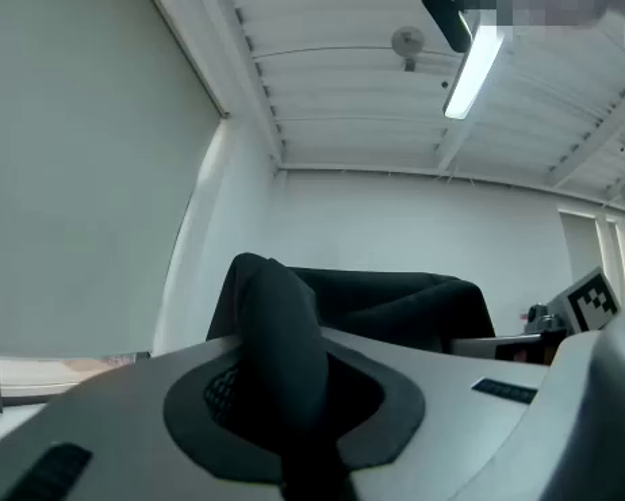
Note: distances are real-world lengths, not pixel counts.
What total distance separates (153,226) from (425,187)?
2509 mm

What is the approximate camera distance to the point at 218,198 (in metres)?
1.176

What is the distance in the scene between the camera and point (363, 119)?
1637mm

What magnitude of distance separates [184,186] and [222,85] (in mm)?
765

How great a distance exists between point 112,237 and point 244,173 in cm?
104.5

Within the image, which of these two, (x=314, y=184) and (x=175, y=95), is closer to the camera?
(x=175, y=95)

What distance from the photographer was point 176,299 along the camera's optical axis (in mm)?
1037

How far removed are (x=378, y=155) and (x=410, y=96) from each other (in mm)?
770

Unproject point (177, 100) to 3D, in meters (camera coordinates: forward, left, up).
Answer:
(0.846, 0.768, 0.874)

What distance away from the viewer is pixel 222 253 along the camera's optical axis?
131.3 centimetres

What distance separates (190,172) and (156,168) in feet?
0.946

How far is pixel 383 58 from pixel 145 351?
243.3cm

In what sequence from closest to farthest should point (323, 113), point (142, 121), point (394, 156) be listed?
point (142, 121) → point (323, 113) → point (394, 156)

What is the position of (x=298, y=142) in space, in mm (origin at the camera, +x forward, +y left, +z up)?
(2000, 130, 1150)

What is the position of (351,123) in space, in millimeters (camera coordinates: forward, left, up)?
(1702, -390, 1170)

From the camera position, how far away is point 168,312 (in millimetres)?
1020

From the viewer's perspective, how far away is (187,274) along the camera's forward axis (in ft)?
3.506

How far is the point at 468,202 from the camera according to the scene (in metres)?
2.061

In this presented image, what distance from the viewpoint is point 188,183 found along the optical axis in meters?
1.125

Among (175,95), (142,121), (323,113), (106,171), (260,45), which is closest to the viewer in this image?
(106,171)

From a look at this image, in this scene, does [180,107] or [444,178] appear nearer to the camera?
[180,107]

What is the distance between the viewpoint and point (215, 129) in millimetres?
1274

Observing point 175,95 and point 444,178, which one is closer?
point 175,95
